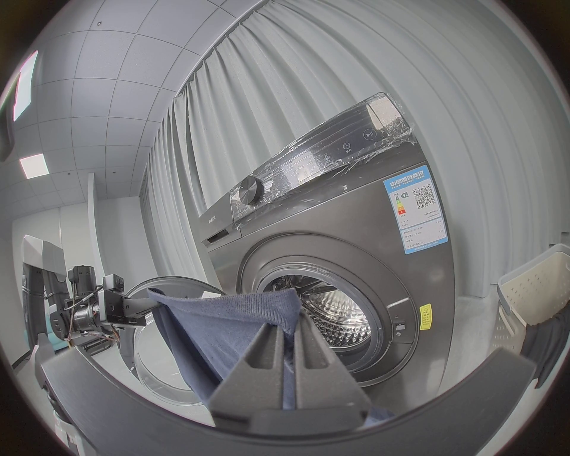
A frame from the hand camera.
Query: How much distance lies between the surface at <375, 234> and the surface at <194, 105>, point to point?
[A] 206 centimeters
[B] 141 centimeters
Result: A
Query: Between the surface at <329, 328> and the surface at <193, 153>, how far is it?
[A] 174 centimeters
[B] 311 centimeters
[C] 98 centimeters
Result: A
Query: From this vantage point, how far off is the surface at <340, 210>?
[A] 49 centimeters
[B] 23 centimeters
[C] 33 centimeters
Result: B
Query: Compute the depth of the surface at <194, 105> in camera coordinates.
[A] 1003 centimeters
[B] 252 centimeters
[C] 126 centimeters
[D] 502 centimeters
Result: C
Query: Which object, the surface at <193, 153> or the surface at <375, 234>, has more distance to the camera?
[A] the surface at <193, 153>
[B] the surface at <375, 234>
Result: A
Query: Tell me how far into the scene the surface at <370, 152> sits, measured from the camera.
[A] 13 centimeters
[B] 18 centimeters
Result: B
Query: For the log: distance between the surface at <340, 210> and the surface at <390, 272>?
[A] 13 centimeters
[B] 26 centimeters
Result: A
